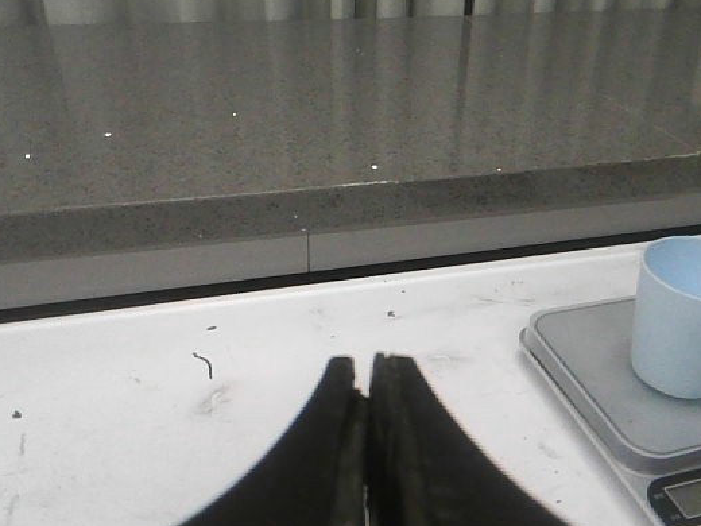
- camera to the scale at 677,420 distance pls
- 39.8 cm.
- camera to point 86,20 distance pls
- 102.4 cm.
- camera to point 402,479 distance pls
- 8.1 cm.
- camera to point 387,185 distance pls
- 55.1 cm.
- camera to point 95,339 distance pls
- 52.3 cm.
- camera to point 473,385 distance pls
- 47.7 cm.
